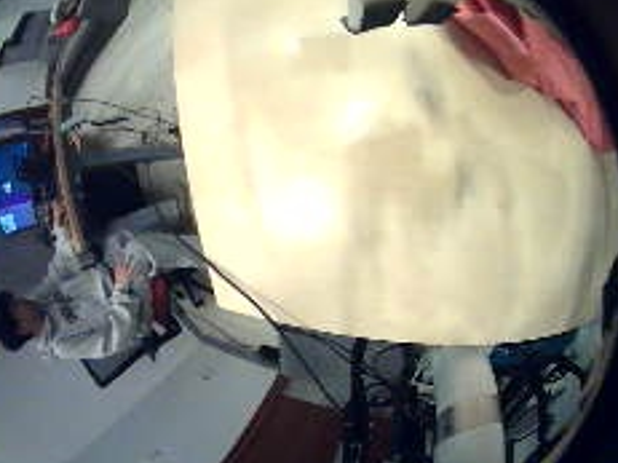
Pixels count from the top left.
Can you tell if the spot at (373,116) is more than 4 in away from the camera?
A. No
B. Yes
B
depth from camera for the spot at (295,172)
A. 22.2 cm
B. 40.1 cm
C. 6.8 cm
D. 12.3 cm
A
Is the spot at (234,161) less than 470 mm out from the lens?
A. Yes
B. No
A
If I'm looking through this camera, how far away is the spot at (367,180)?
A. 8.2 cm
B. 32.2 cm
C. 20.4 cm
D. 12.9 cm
C
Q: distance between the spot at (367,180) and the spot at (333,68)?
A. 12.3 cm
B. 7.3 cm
A
